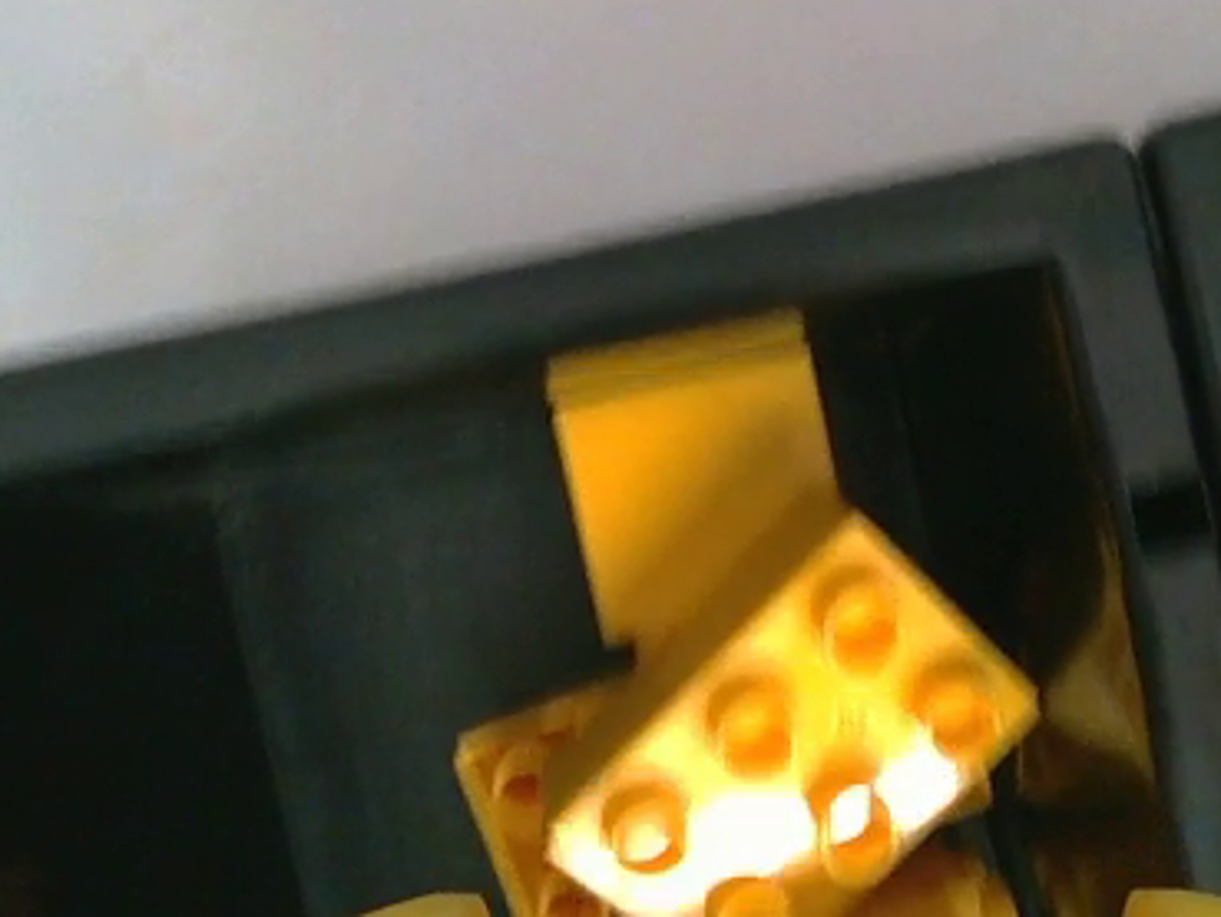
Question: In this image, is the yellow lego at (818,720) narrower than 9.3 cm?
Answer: Yes.

